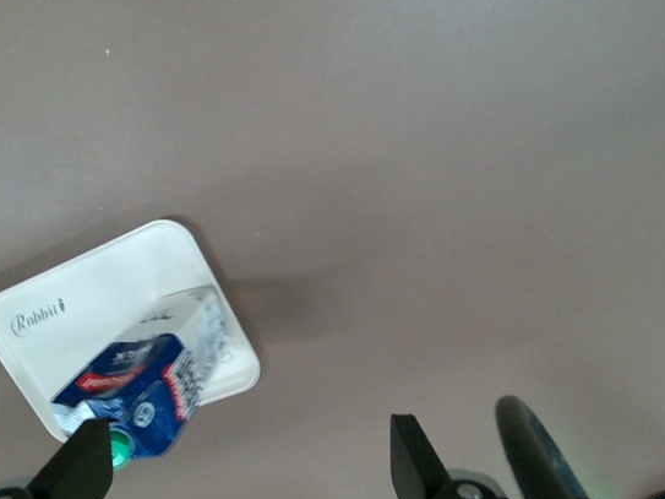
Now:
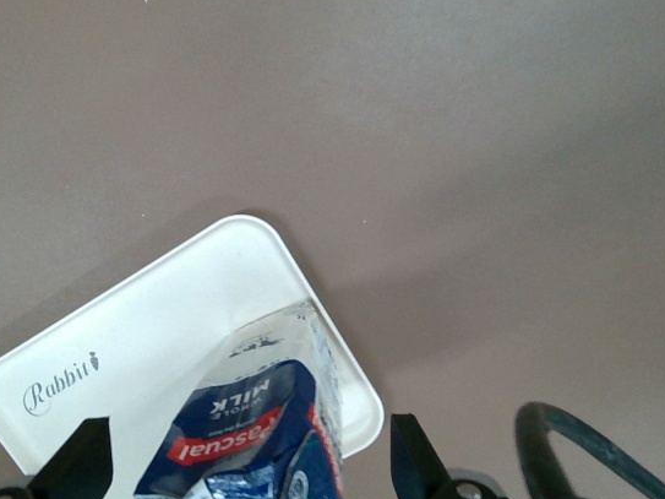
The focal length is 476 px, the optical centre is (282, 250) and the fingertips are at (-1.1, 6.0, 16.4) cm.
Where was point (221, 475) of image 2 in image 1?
[93, 399]
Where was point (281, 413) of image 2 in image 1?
[144, 369]
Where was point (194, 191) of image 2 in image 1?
[136, 197]
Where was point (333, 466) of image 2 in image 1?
[178, 402]
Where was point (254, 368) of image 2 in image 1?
[148, 334]
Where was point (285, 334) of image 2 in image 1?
[180, 311]
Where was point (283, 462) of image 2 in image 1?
[132, 397]
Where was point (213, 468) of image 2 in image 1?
[93, 395]
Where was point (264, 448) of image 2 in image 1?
[124, 388]
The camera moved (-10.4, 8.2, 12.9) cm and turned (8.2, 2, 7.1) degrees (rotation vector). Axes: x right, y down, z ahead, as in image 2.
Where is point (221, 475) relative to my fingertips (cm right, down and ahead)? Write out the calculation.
In image 1: (93, 399)
Lens distortion: small
With the camera's turn undone = (93, 399) rotated by (-8.2, -2, -7.1) degrees = (87, 506)
Disparity in x = 87 - 221 = -134 px
Pixels from centre = 87 - 282 = -195 px
Depth = (focal length * move right - pixels from centre * move ahead) / disparity = (476 * (-10.4) - (-195) * 12.9) / (-134) = (-4950.4 - (-2515.5)) / (-134) = -2434.9 / (-134) = 18.2 cm
Right of the camera = (x - centre x) * depth / focal length = (221 - 282) * 18.2 / 476 = -2.3 cm
Down from the camera = (y - centre y) * depth / focal length = (475 - 250) * 18.2 / 476 = 8.6 cm
From the fingertips = (right, down, depth) - fingertips = (-2.3, 8.6, 18.2) - (-1.1, 6.0, 16.4) = (-1.2, 2.6, 1.8) cm
If I closed now, would that point be between the fingertips? no
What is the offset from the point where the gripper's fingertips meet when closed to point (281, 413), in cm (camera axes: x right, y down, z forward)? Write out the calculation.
In image 1: (144, 369)
Lens distortion: small
With the camera's turn undone = (144, 369) rotated by (-8.2, -2, -7.1) degrees = (139, 465)
Disparity in x = 139 - 281 = -142 px
Pixels from centre = 139 - 282 = -143 px
Depth = (focal length * move right - pixels from centre * move ahead) / disparity = (476 * (-10.4) - (-143) * 12.9) / (-142) = (-4950.4 - (-1844.7)) / (-142) = -3105.7 / (-142) = 21.9 cm
Right of the camera = (x - centre x) * depth / focal length = (281 - 282) * 21.9 / 476 = 0.0 cm
Down from the camera = (y - centre y) * depth / focal length = (413 - 250) * 21.9 / 476 = 7.5 cm
From the fingertips = (right, down, depth) - fingertips = (0.0, 7.5, 21.9) - (-1.1, 6.0, 16.4) = (1.1, 1.5, 5.5) cm
If I closed now, would that point be between the fingertips? no
